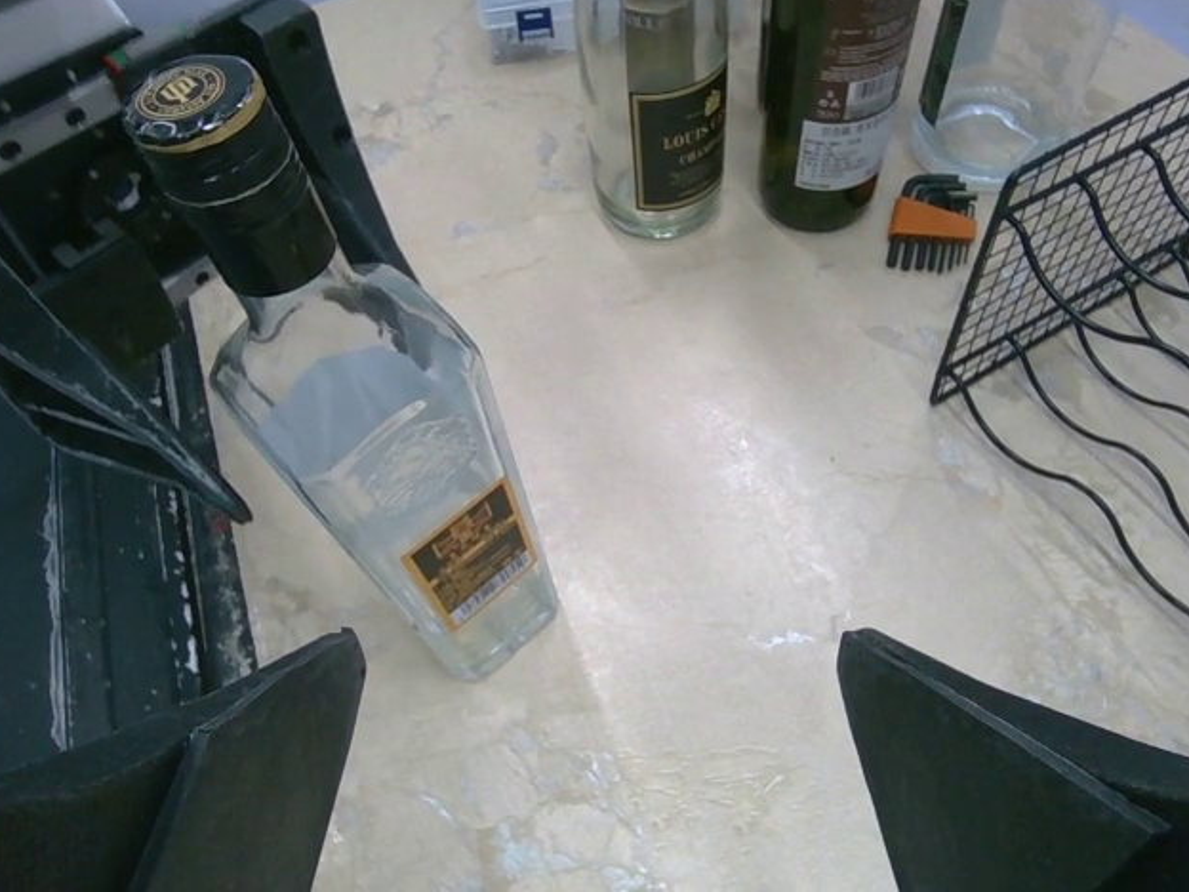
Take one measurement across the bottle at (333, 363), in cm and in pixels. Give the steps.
Real size: about 6.3 cm
Endpoints: (246, 434), (424, 291)
Size in pixels = sqrt((424 - 246)^2 + (434 - 291)^2) = 228 px
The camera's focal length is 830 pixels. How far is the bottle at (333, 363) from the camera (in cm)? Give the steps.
Distance = focal length * real size / size in pixels = 830 * 6.3 / 228 = 22.9 cm
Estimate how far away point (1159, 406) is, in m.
0.427
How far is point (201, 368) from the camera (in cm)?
49.8
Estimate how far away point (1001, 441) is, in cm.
42.6
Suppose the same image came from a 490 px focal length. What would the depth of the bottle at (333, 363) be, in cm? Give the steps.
Distance = focal length * real size / size in pixels = 490 * 6.3 / 228 = 13.5 cm
